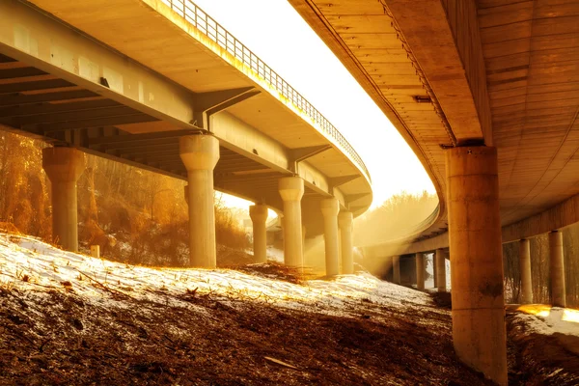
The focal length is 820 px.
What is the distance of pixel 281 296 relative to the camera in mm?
23281

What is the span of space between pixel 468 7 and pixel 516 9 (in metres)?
1.04

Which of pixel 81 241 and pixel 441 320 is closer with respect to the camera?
pixel 441 320

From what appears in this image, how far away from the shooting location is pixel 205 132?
3422cm

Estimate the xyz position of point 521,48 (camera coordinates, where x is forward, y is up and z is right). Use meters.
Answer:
(14.77, 2.59, 4.16)

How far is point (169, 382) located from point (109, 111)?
22.4m

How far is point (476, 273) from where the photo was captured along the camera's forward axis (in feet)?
61.6

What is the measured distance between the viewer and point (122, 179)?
2783 inches

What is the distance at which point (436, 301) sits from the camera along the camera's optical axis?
159ft

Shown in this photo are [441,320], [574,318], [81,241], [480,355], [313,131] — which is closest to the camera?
[480,355]

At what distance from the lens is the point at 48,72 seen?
24.6 metres

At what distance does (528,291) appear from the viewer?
5650 cm

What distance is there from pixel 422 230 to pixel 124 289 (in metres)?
61.1

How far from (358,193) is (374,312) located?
2098 inches

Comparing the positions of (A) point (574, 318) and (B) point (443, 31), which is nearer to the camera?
(B) point (443, 31)

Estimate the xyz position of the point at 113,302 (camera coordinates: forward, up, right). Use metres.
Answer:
(14.01, -1.86, -3.00)

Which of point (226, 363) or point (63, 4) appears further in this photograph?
point (63, 4)

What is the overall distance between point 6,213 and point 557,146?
31079 millimetres

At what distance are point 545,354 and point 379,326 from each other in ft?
14.8

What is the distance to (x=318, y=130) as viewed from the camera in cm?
4403

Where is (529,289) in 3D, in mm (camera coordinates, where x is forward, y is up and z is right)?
(56625, -6604, 16493)

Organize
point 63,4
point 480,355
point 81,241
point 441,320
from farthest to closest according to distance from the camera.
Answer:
point 81,241 → point 441,320 → point 63,4 → point 480,355

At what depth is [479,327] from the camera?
61.2 ft
